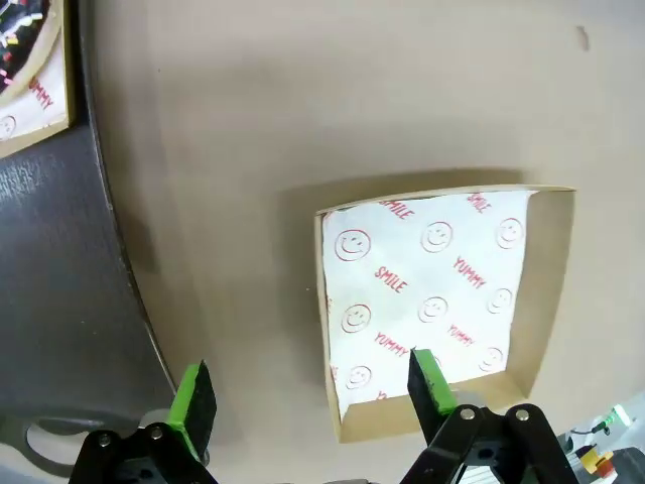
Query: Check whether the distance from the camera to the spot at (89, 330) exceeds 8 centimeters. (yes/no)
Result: Yes.
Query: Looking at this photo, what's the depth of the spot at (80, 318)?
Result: Around 17.9 centimeters.
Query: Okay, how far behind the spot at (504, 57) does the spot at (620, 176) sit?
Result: Around 3.2 centimeters.
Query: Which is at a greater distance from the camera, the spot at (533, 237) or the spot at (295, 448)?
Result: The spot at (295, 448).
